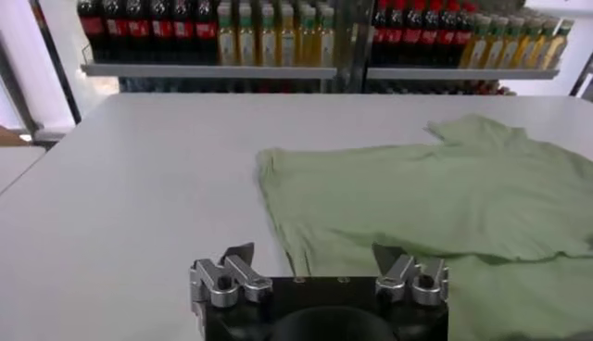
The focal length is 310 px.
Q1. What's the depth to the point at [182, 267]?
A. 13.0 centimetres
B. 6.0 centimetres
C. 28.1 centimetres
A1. C. 28.1 centimetres

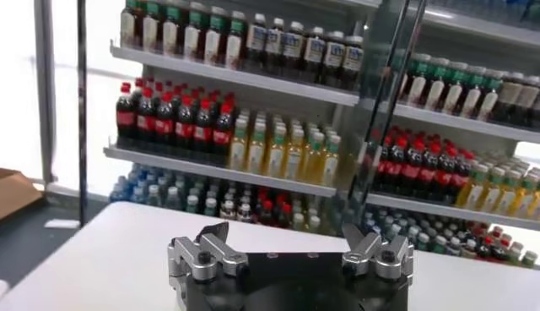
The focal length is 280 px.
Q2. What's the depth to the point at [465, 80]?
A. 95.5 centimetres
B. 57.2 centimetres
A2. A. 95.5 centimetres

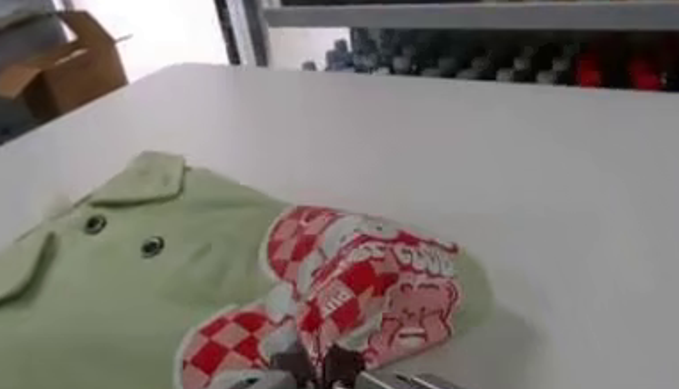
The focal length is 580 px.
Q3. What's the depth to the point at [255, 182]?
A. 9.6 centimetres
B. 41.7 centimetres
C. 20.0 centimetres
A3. B. 41.7 centimetres

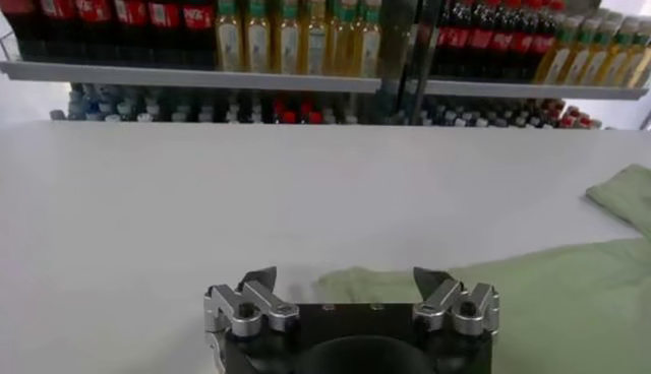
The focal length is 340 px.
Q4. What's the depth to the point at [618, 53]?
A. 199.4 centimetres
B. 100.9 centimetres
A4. B. 100.9 centimetres

